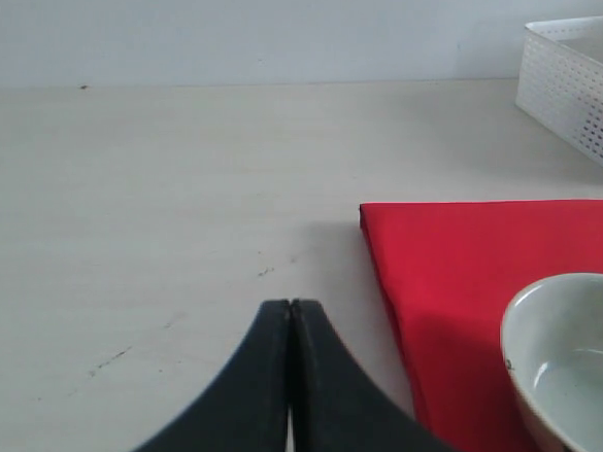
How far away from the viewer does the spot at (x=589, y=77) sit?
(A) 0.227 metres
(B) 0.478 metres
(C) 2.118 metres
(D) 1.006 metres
B
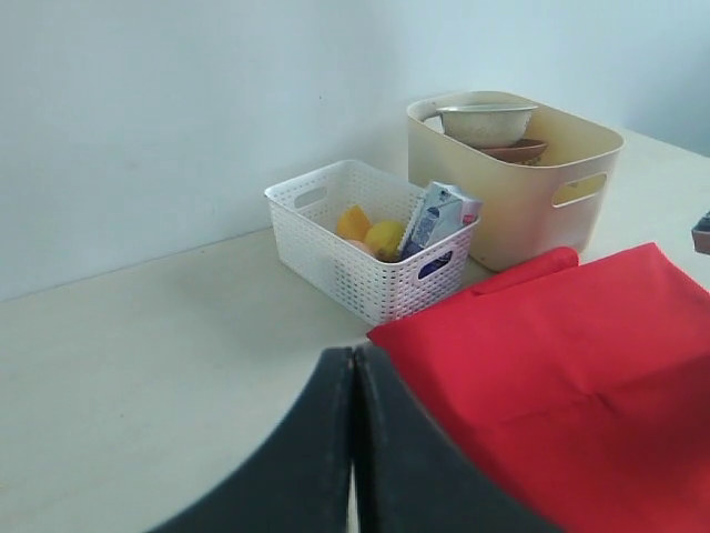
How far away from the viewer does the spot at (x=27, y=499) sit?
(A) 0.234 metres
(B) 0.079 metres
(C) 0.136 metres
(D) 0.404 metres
D
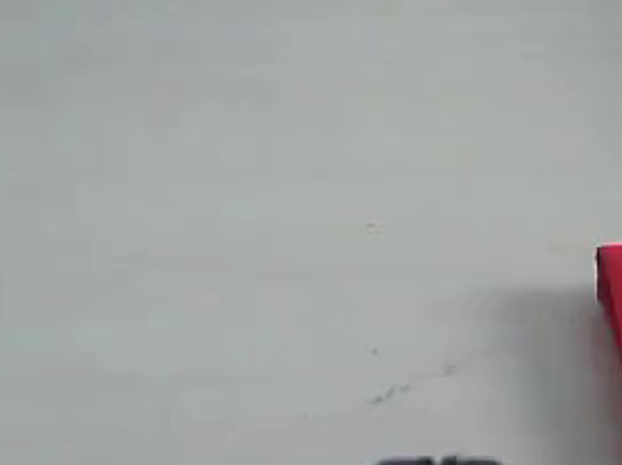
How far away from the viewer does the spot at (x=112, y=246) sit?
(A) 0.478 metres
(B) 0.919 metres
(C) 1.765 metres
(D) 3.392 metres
A
